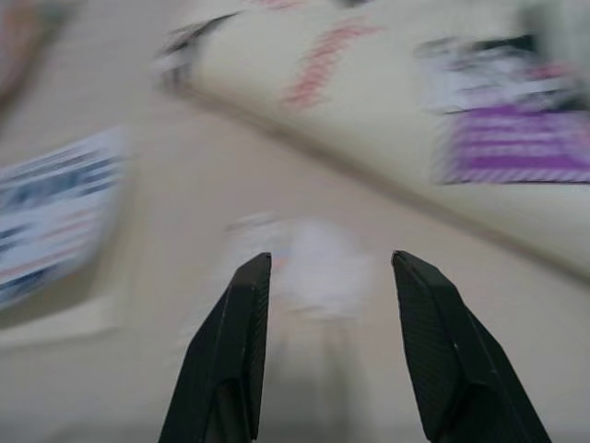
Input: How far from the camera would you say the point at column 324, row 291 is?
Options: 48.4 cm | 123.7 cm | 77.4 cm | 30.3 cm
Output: 30.3 cm
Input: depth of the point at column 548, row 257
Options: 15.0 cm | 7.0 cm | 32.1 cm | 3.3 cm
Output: 32.1 cm
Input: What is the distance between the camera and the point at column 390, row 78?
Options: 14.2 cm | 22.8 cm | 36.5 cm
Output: 36.5 cm
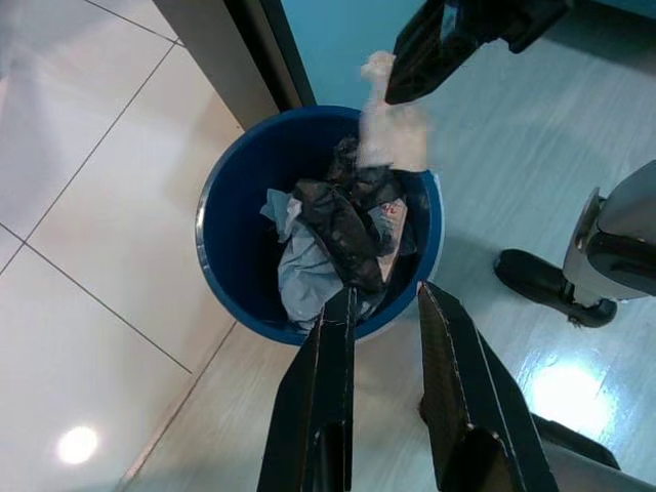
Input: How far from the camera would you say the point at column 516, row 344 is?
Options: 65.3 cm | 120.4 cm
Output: 65.3 cm
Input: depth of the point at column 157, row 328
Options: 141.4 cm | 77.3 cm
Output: 77.3 cm
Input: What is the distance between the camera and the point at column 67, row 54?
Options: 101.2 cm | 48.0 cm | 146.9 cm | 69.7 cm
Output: 101.2 cm
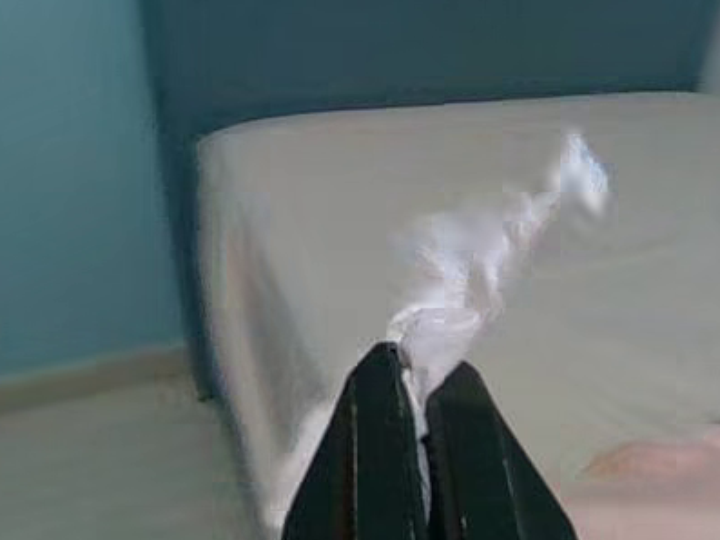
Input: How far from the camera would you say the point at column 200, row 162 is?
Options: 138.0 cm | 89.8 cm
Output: 89.8 cm
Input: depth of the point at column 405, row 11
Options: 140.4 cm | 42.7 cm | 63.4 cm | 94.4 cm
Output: 94.4 cm
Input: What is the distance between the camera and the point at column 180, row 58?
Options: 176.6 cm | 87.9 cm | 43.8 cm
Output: 87.9 cm
